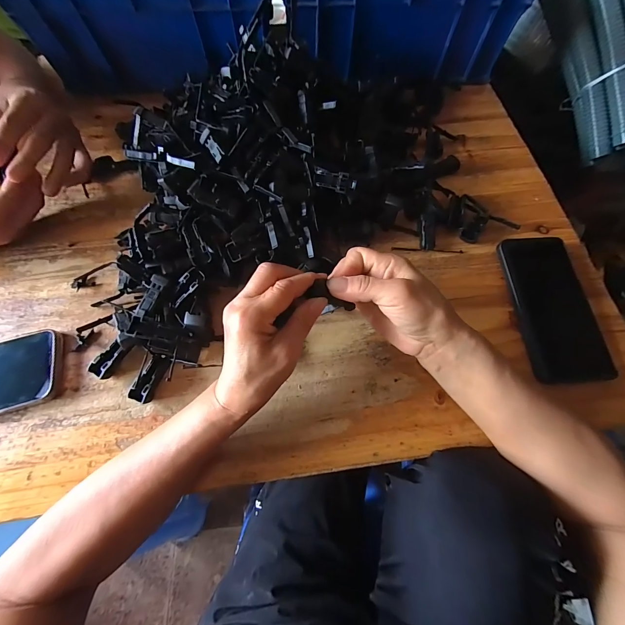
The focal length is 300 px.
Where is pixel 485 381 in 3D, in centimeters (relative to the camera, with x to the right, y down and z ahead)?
(13.8, 5.4, 24.0)

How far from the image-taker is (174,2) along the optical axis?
0.365 m

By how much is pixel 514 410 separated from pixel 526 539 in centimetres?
8.2

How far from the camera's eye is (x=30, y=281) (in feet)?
1.147

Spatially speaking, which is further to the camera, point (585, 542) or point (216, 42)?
point (216, 42)

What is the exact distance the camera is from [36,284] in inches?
13.74

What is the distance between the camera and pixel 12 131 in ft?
1.001

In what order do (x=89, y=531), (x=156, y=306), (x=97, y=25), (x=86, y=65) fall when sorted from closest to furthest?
1. (x=89, y=531)
2. (x=156, y=306)
3. (x=97, y=25)
4. (x=86, y=65)

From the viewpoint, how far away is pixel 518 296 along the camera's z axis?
1.082ft

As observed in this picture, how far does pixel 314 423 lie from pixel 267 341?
121 millimetres

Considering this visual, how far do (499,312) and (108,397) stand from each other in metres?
0.420

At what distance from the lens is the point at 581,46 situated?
1.550 ft

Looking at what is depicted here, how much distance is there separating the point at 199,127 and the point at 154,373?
270 millimetres

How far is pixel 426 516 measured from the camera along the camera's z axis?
23.9cm

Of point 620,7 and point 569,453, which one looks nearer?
point 569,453

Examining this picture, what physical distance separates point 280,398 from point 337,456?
0.247 ft

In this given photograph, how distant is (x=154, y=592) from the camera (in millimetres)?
830

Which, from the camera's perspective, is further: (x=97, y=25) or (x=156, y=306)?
(x=97, y=25)

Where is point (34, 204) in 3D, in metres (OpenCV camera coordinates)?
(-0.317, -0.124, 0.343)

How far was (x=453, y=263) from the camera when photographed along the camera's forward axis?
0.359 m

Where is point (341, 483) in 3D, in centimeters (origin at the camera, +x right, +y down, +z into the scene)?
(3.9, 22.5, 41.1)

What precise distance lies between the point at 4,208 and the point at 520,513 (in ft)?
1.782

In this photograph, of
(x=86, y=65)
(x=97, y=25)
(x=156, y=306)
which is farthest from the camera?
(x=86, y=65)
